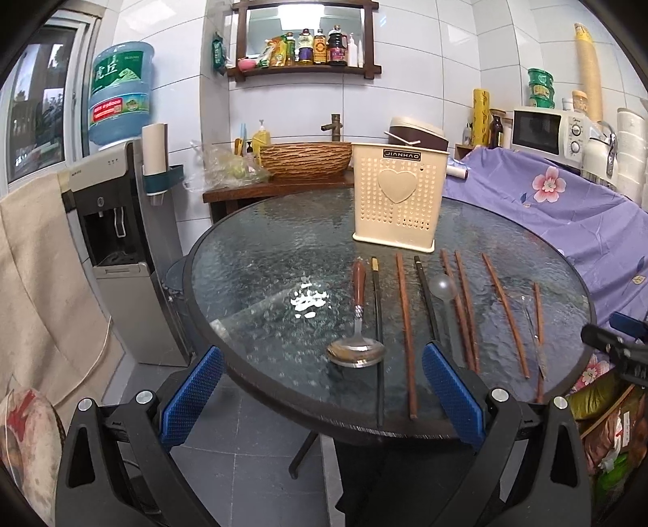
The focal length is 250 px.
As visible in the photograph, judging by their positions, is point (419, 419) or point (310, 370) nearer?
point (419, 419)

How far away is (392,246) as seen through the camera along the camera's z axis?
1.250 ft

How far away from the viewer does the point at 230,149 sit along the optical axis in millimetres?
1109

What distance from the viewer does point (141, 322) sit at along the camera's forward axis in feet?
2.623

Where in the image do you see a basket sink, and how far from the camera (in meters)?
(305, 160), 0.826 meters

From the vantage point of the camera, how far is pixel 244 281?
0.988ft

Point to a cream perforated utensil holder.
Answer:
(399, 201)

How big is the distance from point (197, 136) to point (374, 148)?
779 millimetres

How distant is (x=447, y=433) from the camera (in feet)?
0.407

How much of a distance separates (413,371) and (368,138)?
1.288 metres

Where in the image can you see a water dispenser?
(121, 227)

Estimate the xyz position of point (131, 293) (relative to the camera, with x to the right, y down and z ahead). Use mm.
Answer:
(-722, 80, 731)

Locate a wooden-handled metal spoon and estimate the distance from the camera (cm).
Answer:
(357, 324), 22.9 cm

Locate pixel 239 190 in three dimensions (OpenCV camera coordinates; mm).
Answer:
(-302, -296, 829)

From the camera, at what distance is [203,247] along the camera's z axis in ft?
1.294

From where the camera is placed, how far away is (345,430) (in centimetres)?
14.0

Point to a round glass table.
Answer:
(250,260)

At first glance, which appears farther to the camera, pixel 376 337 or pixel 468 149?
pixel 468 149

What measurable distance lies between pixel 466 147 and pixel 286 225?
4.101ft

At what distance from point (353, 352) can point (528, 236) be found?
1.894 ft

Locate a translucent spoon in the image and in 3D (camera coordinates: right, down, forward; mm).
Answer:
(444, 289), at (135, 19, 256)

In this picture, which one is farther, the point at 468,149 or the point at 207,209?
the point at 468,149

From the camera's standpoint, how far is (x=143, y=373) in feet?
2.869
